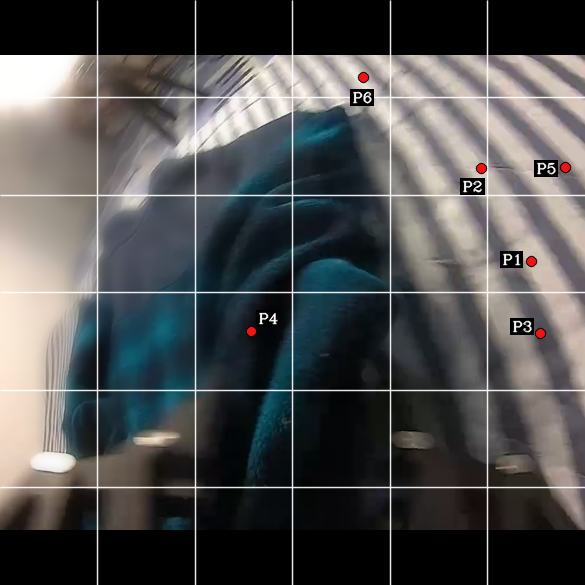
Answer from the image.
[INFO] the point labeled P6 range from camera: 211 mm.
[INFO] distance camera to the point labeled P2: 137 mm.
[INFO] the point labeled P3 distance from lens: 105 mm.
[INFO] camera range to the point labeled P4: 110 mm.
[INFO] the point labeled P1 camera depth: 113 mm.
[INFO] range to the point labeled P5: 107 mm.
